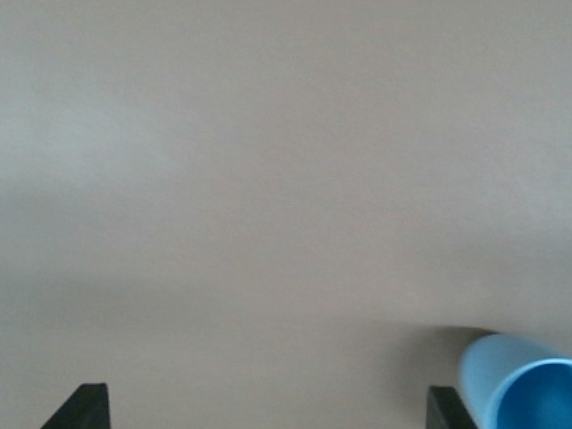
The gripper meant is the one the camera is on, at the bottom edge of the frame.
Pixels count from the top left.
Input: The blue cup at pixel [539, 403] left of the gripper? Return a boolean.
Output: false
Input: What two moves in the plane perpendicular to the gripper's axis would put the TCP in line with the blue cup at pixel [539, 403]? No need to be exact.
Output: right: 176 millimeters, down: 88 millimeters
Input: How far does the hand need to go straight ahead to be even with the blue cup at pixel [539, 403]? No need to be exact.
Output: 202 millimeters
